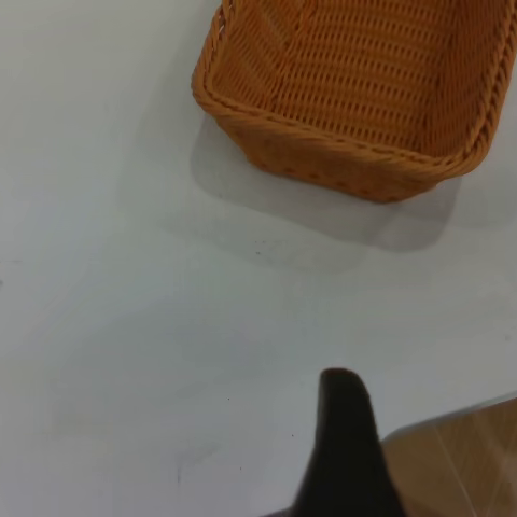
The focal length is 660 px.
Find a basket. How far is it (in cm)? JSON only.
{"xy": [369, 99], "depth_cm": 52.8}
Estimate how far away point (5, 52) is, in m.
0.586
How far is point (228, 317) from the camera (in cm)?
46.0
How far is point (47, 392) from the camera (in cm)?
44.0
